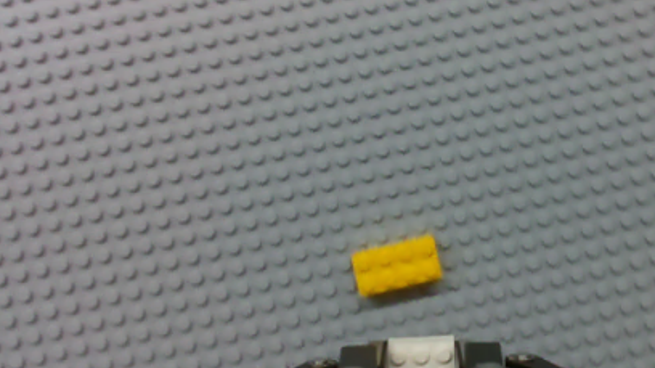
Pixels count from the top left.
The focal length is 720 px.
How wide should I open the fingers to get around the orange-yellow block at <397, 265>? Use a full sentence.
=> The orange-yellow block at <397, 265> measures 1.8 centimetres across.
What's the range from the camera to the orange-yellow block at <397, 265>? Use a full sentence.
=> Seen from the camera, the orange-yellow block at <397, 265> lies at a depth of 27.5 centimetres.
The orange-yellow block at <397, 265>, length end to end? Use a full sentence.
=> Based on the photo, the length of the orange-yellow block at <397, 265> is estimated at 3.3 centimetres.
